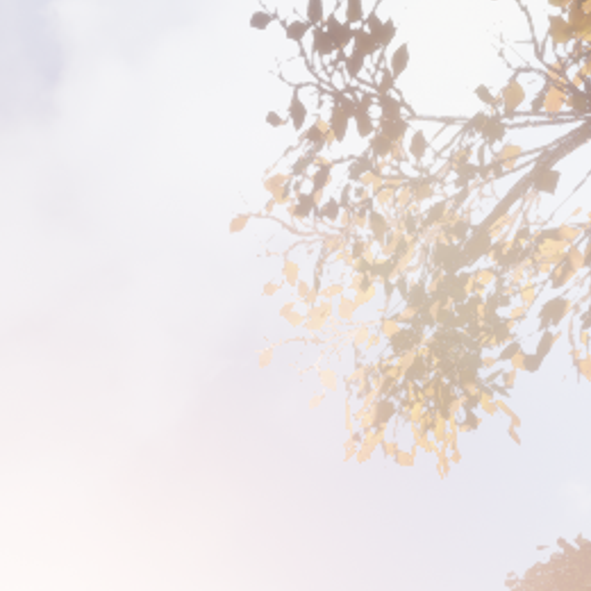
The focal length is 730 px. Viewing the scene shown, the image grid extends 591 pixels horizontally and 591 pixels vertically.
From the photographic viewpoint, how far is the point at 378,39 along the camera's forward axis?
19374 millimetres

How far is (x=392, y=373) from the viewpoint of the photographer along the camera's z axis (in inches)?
1027

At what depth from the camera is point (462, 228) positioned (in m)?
21.5

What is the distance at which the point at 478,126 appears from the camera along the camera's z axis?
19.8 m

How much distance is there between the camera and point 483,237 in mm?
22382

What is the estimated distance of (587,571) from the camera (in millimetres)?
51596

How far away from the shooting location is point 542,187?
22866 mm

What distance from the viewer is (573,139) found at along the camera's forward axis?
22.8 meters

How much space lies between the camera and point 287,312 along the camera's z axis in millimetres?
23460
